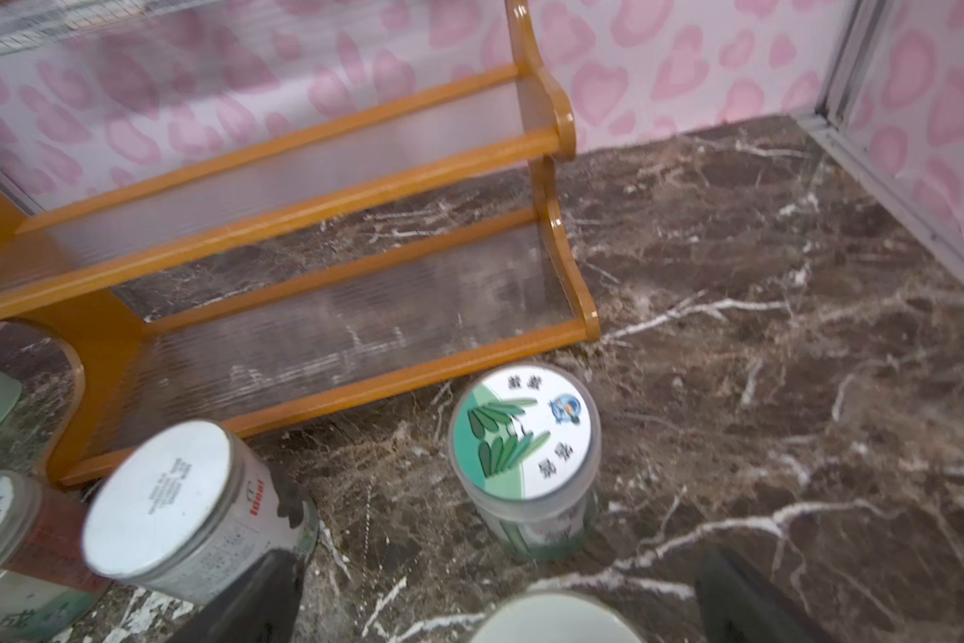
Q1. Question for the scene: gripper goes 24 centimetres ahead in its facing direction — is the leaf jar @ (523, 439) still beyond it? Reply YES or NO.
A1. NO

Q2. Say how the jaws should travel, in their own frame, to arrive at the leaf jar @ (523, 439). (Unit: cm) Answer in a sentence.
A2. The gripper should go 1.6 centimetres to the right, 6.0 centimetres down and 11.7 centimetres forward.

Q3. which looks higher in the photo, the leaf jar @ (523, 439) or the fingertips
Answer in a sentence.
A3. In the photo, the leaf jar @ (523, 439) appears higher than the fingertips.

